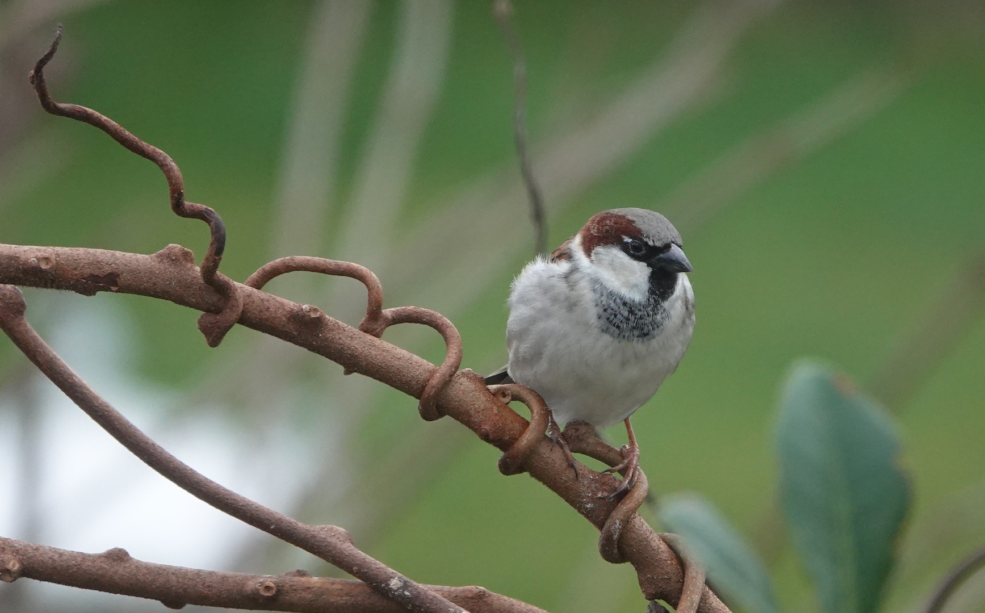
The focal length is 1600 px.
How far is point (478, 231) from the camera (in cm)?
62.2
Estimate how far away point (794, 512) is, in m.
0.40
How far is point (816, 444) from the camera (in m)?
0.40
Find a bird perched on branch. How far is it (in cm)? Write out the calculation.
Pixel: (602, 323)
Opposite edges: (561, 444), (641, 209)
Apparent size = √((641 - 561)² + (444 - 209)²) = 248 px
Real size ≈ 7.8 cm
Distance = focal length · real size / apparent size = 1600 · 7.8 / 248 = 50.3 cm
